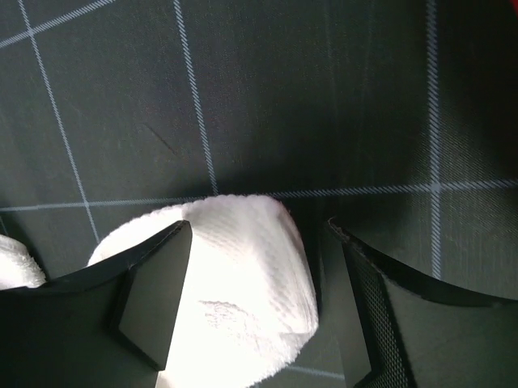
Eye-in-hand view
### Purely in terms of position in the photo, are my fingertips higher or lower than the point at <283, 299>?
higher

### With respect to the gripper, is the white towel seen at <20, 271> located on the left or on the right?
left

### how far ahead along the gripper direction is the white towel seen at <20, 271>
3 centimetres

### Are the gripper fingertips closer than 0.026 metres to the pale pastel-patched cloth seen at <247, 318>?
no

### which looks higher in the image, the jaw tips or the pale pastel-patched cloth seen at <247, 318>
the jaw tips

